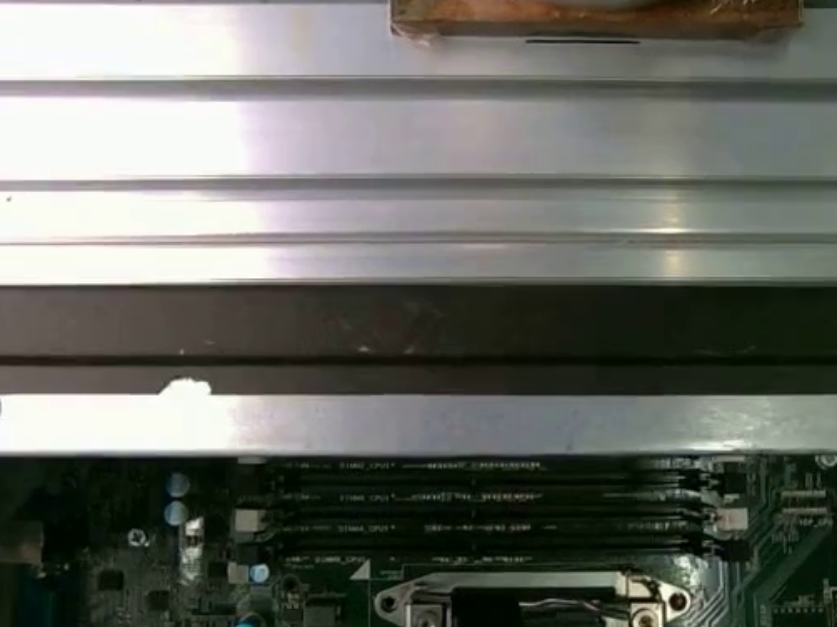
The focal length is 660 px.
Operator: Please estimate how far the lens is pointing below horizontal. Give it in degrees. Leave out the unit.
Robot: 84
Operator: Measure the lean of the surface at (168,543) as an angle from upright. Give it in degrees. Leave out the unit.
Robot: 85
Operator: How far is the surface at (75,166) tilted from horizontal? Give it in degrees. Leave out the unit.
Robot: 0
